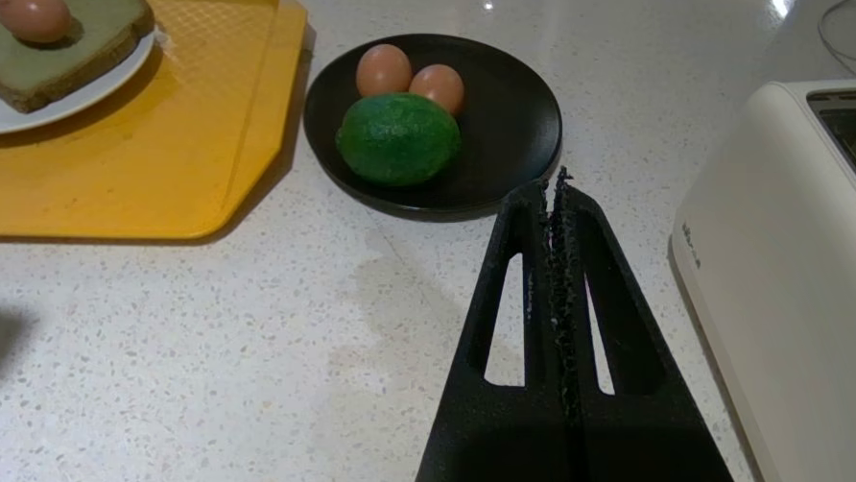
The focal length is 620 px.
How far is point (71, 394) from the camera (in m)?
0.344
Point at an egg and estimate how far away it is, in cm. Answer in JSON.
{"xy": [31, 8], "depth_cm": 45.0}
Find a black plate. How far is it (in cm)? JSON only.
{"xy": [509, 118], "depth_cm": 50.6}
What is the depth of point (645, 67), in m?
0.581
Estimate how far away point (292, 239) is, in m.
0.422
